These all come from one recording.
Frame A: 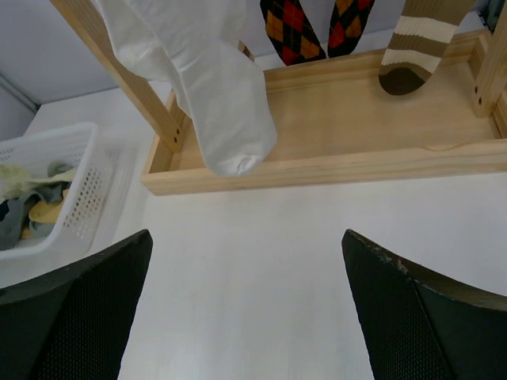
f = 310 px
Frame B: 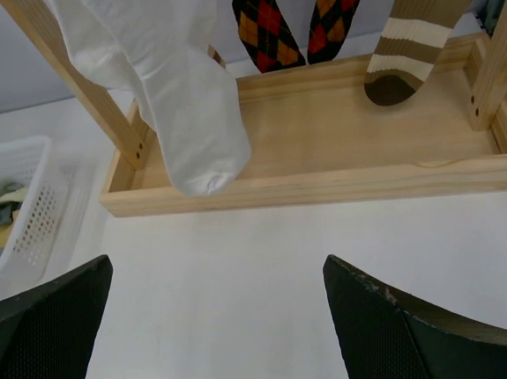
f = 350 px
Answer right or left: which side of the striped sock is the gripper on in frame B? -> left
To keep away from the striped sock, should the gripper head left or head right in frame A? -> left
